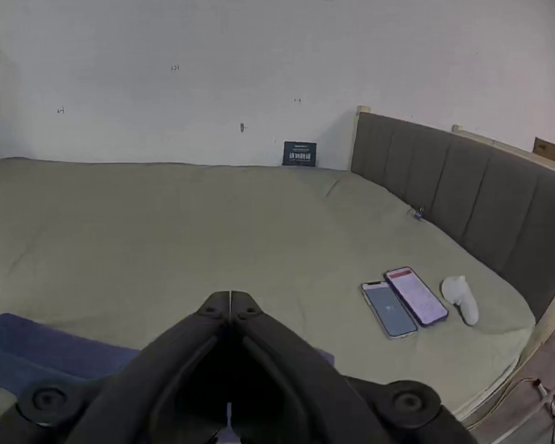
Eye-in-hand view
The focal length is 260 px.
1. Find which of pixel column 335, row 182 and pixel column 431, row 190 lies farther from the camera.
pixel column 335, row 182
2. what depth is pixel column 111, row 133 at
106.9 cm
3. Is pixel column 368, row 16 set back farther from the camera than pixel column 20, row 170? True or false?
true
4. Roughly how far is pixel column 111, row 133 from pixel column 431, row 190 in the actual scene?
140.9 cm
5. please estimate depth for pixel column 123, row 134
108.8 cm
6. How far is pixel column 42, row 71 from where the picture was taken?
80.2 cm
